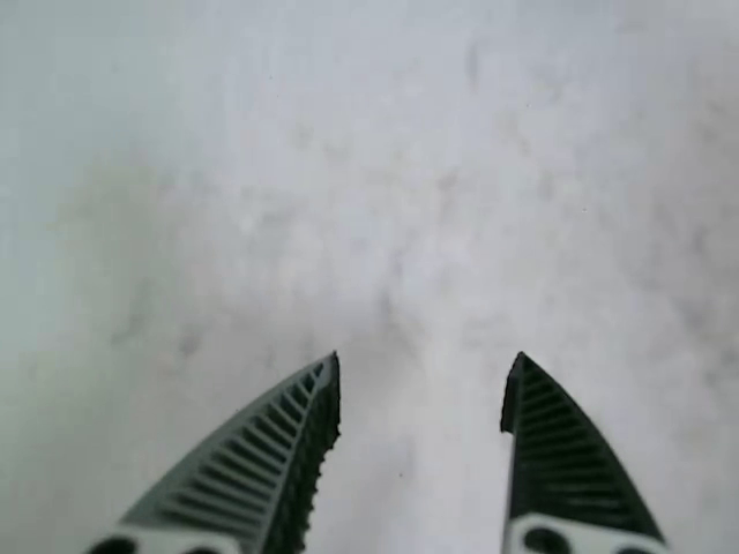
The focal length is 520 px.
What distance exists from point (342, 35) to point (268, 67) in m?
0.026

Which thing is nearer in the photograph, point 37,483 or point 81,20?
point 37,483

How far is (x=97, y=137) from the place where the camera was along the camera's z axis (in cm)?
17.6

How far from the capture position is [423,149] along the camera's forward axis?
0.522 feet

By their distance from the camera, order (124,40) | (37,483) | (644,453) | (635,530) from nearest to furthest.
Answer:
(635,530) → (644,453) → (37,483) → (124,40)

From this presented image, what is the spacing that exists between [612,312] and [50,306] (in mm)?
170

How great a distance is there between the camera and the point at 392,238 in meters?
0.157

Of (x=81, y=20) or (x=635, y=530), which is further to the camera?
(x=81, y=20)

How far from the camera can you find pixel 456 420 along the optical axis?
5.76 inches

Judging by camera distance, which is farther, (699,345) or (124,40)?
(124,40)

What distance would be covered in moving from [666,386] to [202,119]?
0.519ft

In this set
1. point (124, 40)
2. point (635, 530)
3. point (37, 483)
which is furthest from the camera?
point (124, 40)

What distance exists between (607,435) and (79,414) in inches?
6.03

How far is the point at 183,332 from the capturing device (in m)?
0.161

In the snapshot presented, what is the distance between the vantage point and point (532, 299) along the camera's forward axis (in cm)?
14.9

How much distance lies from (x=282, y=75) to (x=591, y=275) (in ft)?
0.368

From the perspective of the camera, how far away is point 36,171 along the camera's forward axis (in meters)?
0.177

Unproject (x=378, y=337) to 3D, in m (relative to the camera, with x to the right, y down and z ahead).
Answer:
(0.006, 0.019, 0.153)

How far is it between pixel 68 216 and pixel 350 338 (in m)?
0.102

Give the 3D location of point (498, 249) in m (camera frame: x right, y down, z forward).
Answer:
(0.041, -0.006, 0.152)

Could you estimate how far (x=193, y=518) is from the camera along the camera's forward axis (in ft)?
0.265

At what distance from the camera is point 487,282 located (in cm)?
15.1

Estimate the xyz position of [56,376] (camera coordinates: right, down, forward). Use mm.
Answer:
(-94, 33, 165)
